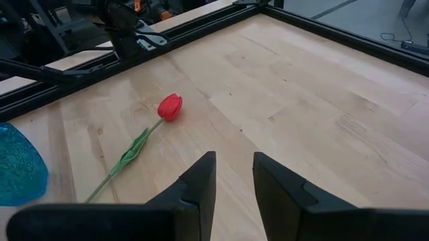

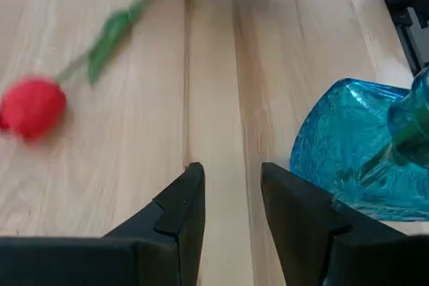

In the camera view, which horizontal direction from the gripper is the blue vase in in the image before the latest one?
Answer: left
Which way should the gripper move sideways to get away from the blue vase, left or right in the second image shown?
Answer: left
